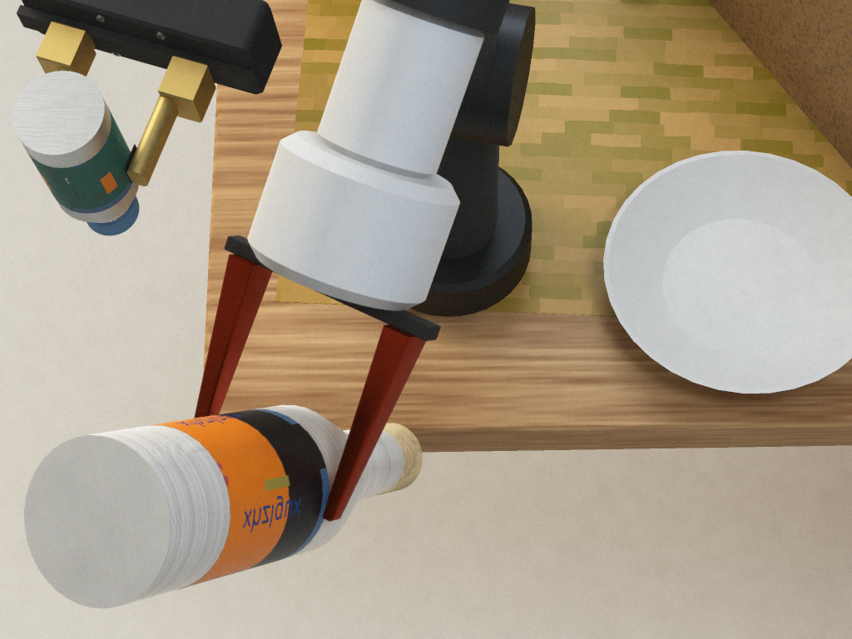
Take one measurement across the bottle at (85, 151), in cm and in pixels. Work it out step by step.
True span ≈ 4.4 cm
Endpoints: (42, 177), (120, 131)
Apparent span = sqrt((120 - 42)^2 + (177 - 131)^2) = 91 px
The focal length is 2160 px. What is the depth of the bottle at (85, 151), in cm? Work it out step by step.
Depth = focal length * true span / apparent span = 2160 * 4.4 / 91 = 104.4 cm
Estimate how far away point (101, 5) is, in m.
1.109
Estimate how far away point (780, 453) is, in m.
2.196
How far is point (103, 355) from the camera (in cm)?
226.7
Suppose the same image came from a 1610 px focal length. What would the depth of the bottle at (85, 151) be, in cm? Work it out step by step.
Depth = focal length * true span / apparent span = 1610 * 4.4 / 91 = 77.8 cm
